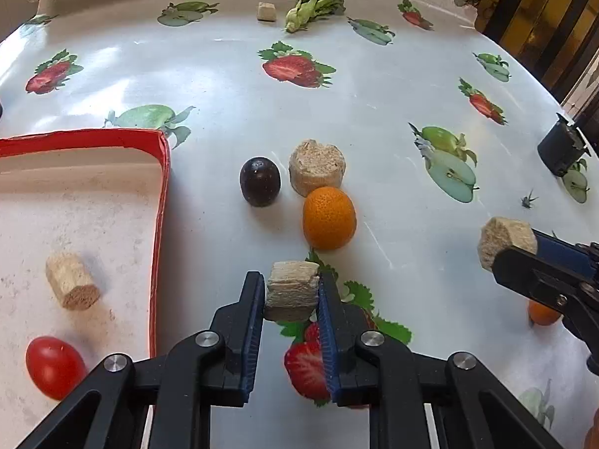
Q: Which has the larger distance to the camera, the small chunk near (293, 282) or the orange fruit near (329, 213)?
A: the orange fruit
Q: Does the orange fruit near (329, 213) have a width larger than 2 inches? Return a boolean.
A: false
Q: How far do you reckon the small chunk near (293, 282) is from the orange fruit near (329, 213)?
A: 2.2 inches
